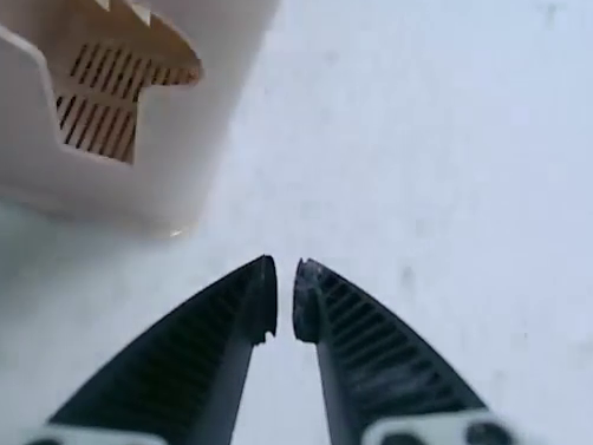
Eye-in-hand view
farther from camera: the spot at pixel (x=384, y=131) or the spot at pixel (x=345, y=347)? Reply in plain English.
The spot at pixel (x=384, y=131), by depth.

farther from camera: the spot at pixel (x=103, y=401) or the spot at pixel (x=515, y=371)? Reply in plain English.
The spot at pixel (x=515, y=371), by depth.

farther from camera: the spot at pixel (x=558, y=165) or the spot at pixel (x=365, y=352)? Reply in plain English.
The spot at pixel (x=558, y=165), by depth.

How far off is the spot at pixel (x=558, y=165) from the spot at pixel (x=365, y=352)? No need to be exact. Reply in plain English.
Approximately 10 in.

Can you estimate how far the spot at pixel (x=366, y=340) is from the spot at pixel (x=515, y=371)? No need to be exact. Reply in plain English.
I get 7 in.

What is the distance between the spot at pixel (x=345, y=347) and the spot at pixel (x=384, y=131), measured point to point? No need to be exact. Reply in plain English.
Looks like 8 in.

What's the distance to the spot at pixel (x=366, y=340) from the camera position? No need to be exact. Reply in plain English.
About 4 in from the camera.

